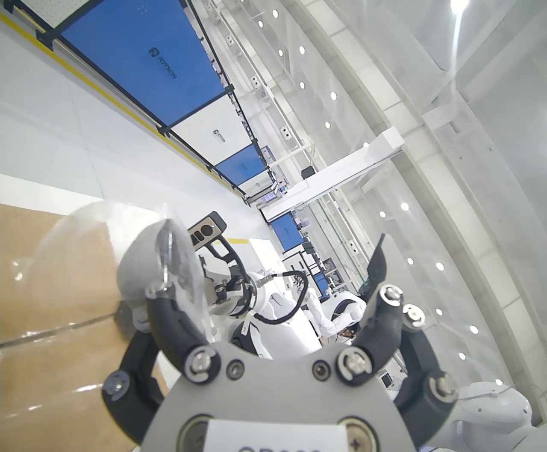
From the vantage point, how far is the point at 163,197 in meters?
2.090

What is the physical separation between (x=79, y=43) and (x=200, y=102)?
129.4 centimetres

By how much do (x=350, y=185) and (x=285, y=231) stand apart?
2.876m

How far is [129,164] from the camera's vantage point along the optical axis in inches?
70.03

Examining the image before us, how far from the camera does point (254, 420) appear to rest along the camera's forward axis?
50mm

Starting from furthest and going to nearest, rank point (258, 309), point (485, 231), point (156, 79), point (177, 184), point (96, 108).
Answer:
point (485, 231)
point (177, 184)
point (156, 79)
point (96, 108)
point (258, 309)

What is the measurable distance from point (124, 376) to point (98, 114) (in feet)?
7.846

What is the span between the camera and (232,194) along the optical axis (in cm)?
494.4

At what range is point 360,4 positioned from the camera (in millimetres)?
4168

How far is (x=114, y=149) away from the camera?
1.667 m

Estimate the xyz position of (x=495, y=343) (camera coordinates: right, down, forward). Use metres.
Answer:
(5.704, 3.111, 4.810)

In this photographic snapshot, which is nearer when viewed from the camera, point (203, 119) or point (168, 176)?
point (168, 176)

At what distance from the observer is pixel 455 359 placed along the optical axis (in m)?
5.735

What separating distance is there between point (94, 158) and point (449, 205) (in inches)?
234.60

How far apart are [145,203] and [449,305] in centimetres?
783.0

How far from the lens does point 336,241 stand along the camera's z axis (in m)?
7.248

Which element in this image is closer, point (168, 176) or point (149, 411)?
point (149, 411)

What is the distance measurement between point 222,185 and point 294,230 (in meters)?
3.102

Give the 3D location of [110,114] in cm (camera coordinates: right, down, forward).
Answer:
(-158.1, -104.0, 180.8)

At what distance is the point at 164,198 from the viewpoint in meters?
2.090

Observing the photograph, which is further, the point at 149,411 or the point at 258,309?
the point at 258,309

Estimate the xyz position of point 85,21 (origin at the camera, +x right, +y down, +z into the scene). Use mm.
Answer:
(-1473, -1544, 1336)

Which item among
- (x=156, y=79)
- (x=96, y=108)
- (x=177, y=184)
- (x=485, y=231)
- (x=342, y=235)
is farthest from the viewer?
(x=342, y=235)
